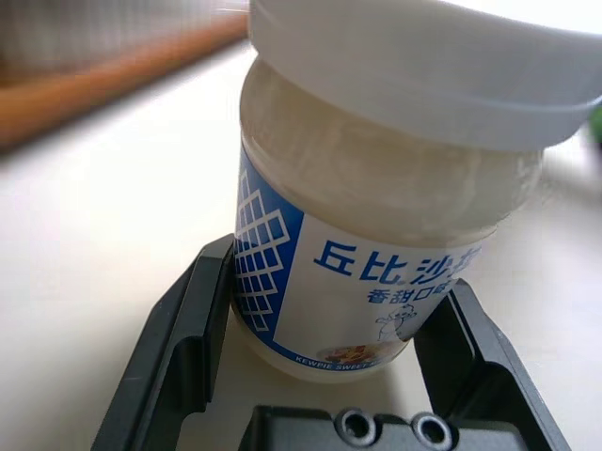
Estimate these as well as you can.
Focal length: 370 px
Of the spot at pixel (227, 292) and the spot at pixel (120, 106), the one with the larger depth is the spot at pixel (120, 106).
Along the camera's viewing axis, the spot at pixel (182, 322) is 0.070 metres out.
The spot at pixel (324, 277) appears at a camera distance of 0.068 metres.
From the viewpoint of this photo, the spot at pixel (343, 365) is 0.086 metres away.
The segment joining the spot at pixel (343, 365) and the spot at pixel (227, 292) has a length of 0.032 metres.
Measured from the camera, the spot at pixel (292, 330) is 0.081 metres away.
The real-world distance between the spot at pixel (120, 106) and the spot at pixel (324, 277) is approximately 0.170 metres.
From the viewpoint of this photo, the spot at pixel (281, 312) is 0.078 metres away.
